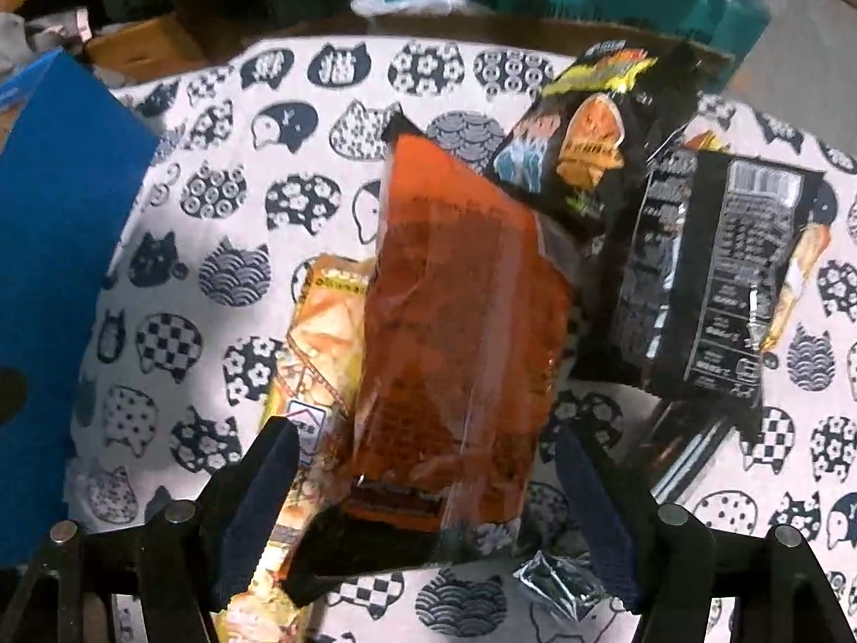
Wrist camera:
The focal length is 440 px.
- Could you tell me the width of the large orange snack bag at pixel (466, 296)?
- It's about 5.9 centimetres across.
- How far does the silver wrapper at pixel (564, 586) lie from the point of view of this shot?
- 14.7 centimetres, roughly.
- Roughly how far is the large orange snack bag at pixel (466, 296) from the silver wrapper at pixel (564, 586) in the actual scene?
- Close to 12.7 centimetres.
